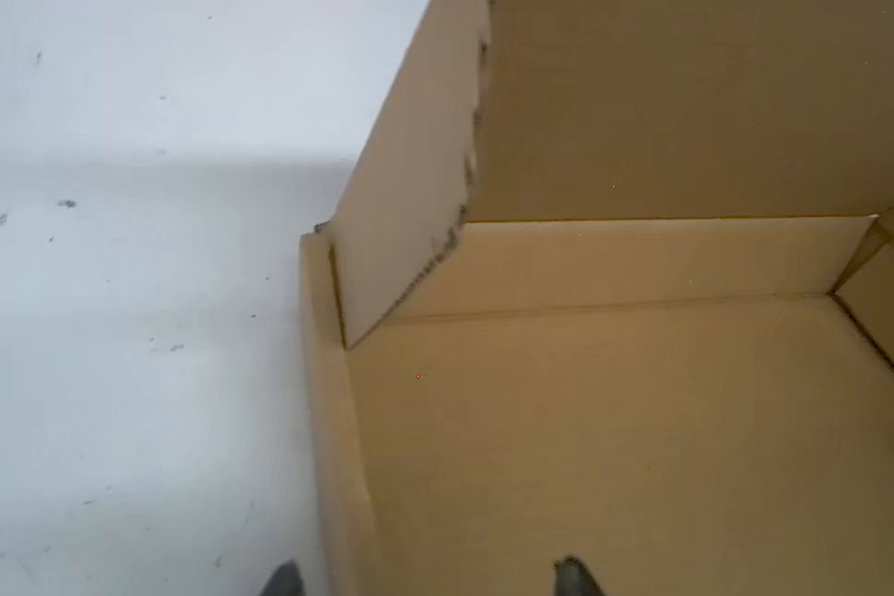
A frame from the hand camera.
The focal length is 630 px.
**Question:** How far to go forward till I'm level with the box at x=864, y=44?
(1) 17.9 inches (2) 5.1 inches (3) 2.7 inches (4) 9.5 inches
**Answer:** (3)

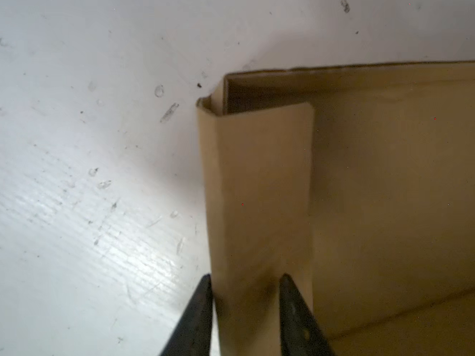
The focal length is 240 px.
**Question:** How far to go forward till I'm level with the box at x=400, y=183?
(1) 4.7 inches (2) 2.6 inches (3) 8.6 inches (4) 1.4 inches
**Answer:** (2)

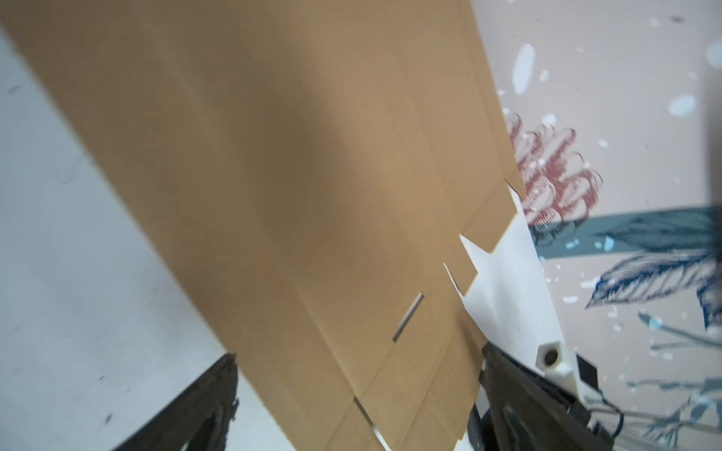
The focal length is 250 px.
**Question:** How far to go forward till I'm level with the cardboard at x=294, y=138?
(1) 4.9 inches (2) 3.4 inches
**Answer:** (1)

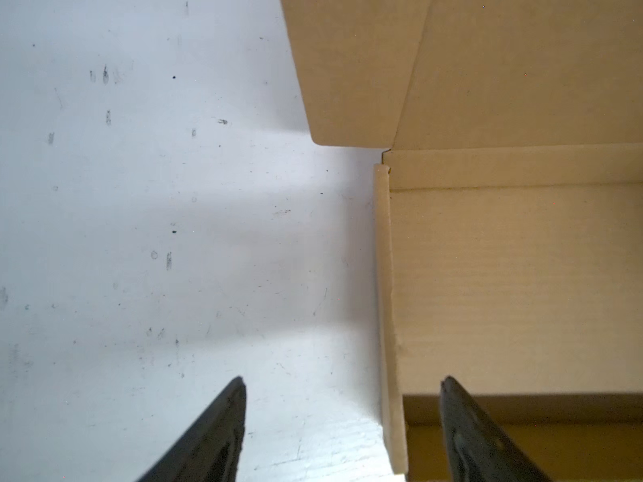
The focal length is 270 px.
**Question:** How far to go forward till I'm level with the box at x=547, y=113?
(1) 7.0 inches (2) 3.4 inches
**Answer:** (2)

